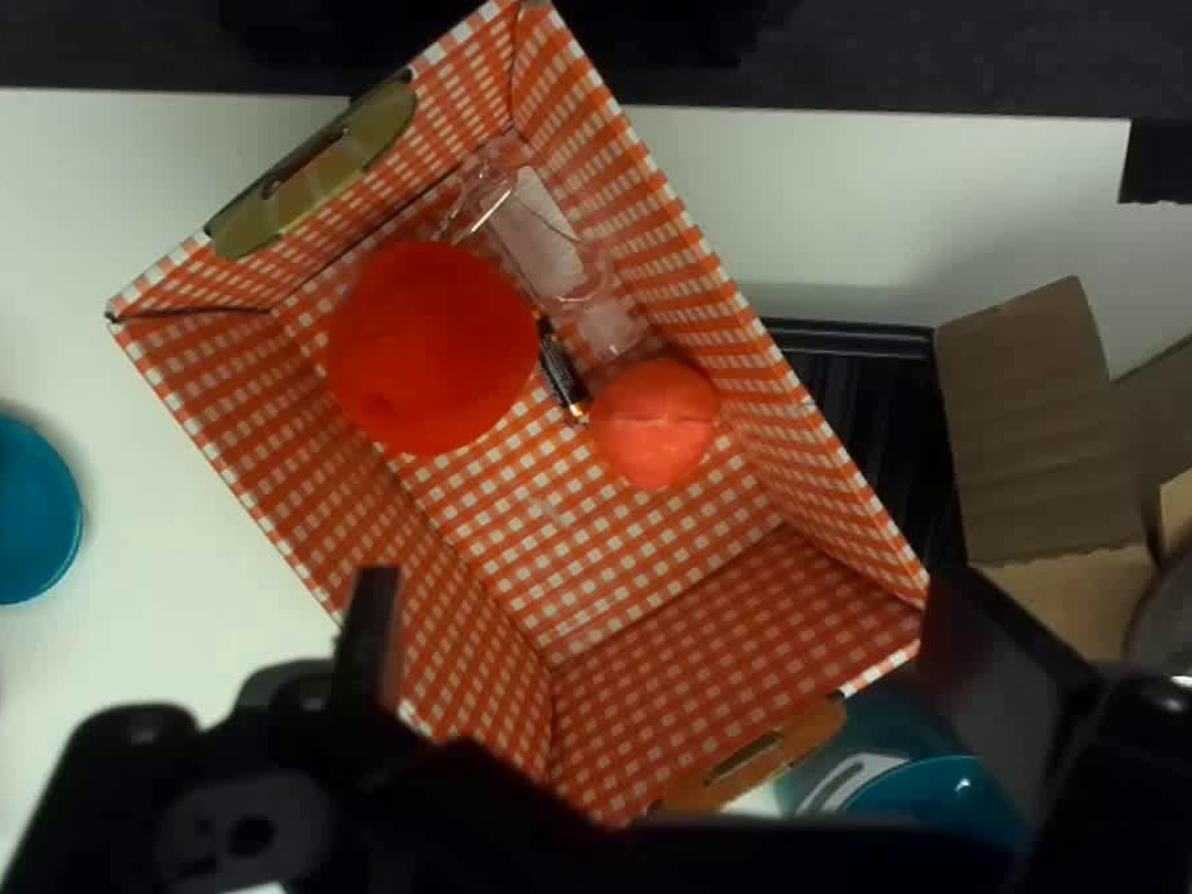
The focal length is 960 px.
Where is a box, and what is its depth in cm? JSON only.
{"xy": [634, 619], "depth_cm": 44.3}
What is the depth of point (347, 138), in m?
0.287
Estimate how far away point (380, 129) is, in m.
0.288
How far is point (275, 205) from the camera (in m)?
0.294
